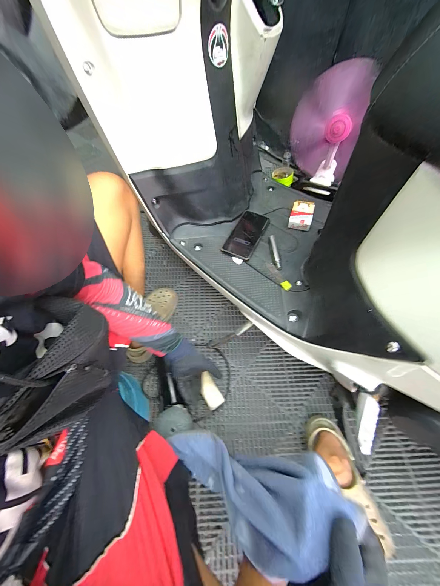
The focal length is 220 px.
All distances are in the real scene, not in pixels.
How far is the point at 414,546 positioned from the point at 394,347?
0.679 m

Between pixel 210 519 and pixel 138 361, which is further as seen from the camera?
pixel 138 361

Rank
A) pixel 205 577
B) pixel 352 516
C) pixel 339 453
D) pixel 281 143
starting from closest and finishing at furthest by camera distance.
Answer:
pixel 352 516 → pixel 205 577 → pixel 339 453 → pixel 281 143

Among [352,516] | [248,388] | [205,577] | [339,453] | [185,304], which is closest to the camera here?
[352,516]

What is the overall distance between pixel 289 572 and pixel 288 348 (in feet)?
1.050

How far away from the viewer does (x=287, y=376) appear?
73.9 cm

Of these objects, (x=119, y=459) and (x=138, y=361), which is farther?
(x=138, y=361)

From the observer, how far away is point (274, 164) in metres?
1.579

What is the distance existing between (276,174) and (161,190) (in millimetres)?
766

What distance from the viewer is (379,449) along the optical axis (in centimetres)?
64.6

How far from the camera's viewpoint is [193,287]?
92.3 cm

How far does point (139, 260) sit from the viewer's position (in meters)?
0.574

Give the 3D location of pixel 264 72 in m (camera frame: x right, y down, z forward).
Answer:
(0.106, -0.526, 0.520)

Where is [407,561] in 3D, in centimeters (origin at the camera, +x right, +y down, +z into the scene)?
(45.6, 65.3, 53.1)

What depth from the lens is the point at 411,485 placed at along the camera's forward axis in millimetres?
604

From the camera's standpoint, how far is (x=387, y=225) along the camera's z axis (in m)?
0.270

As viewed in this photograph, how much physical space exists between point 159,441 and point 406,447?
0.724 metres

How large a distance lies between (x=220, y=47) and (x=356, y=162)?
34.9 centimetres

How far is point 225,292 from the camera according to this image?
0.541m

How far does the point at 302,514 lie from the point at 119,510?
240 mm

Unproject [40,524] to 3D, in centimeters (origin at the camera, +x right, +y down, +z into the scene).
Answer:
(-21.9, 28.2, 26.6)

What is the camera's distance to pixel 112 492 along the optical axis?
12.17 inches
